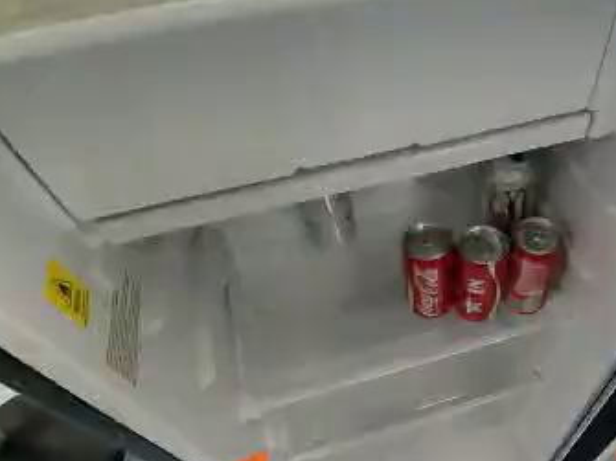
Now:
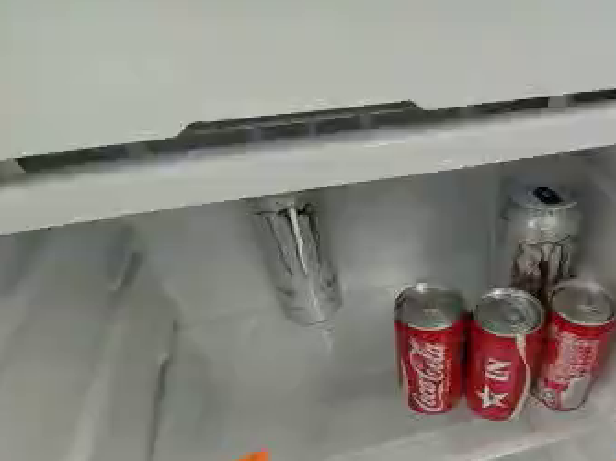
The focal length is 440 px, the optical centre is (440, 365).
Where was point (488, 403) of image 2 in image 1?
[470, 309]
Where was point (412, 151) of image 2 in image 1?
[416, 162]
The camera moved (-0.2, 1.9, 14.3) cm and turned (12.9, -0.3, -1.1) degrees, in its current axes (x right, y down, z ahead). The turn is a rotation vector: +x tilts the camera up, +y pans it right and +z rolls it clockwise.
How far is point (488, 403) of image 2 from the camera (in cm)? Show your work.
Match in image 1: (470, 309)
Lens distortion: small
Without the rotation = (470, 309) rotated by (-12.9, 0.3, 1.1) degrees = (472, 409)
Disparity in x = 472 - 488 = -16 px
Pixels from centre = 472 - 440 = 32 px
Depth = (focal length * move right - pixels from centre * move ahead) / disparity = (440 * (-0.2) - 32 * 14.3) / (-16) = (-88 - 457.6) / (-16) = -545.6 / (-16) = 34.1 cm
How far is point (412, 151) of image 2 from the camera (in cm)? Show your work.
Match in image 1: (416, 162)
Lens distortion: small
Without the rotation = (416, 162) rotated by (-12.9, 0.3, 1.1) degrees = (423, 272)
Disparity in y = 272 - 151 = 121 px
Pixels from centre = 272 - 365 = -93 px
Depth = (focal length * move down - pixels from centre * move ahead) / disparity = (440 * 1.9 - (-93) * 14.3) / 121 = (836 - (-1329.9)) / 121 = 2165.9 / 121 = 17.9 cm
